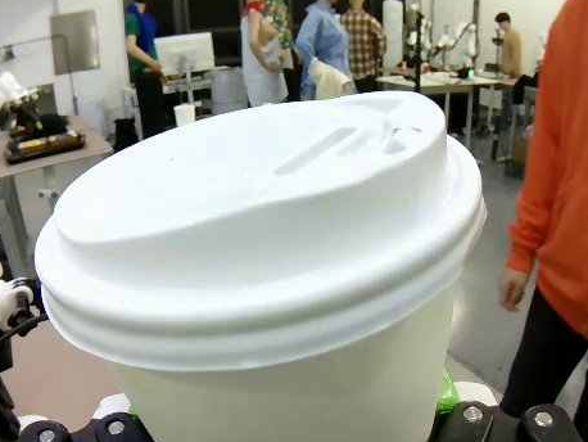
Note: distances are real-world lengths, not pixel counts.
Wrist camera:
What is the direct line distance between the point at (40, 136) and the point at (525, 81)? 4.15 m.
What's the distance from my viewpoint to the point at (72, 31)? 5.43 m.
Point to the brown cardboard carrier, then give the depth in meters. Not visible.
